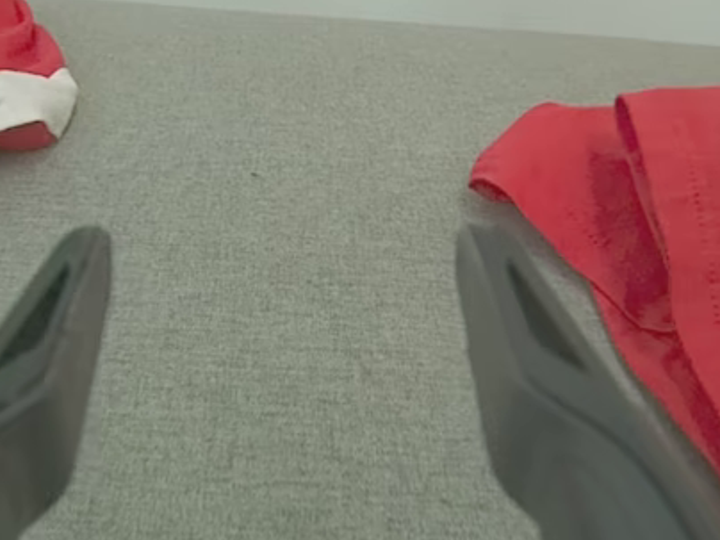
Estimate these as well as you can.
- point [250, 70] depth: 0.365 m
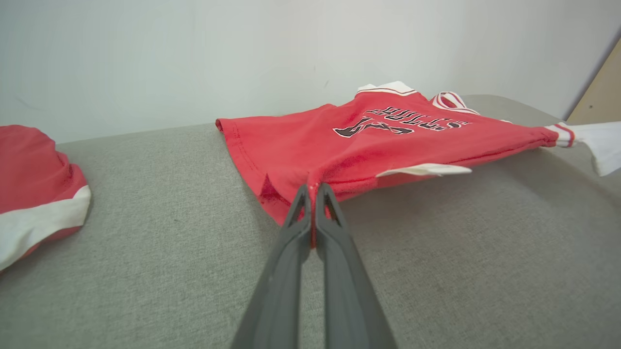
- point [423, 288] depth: 0.162 m
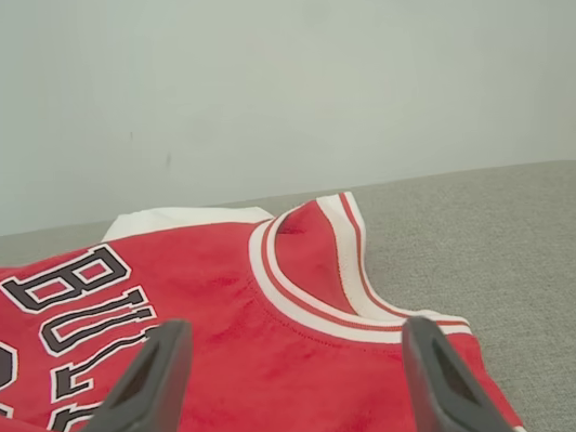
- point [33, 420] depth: 0.231 m
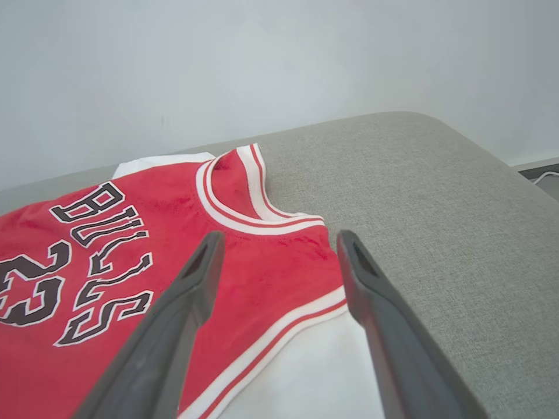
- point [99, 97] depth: 0.494 m
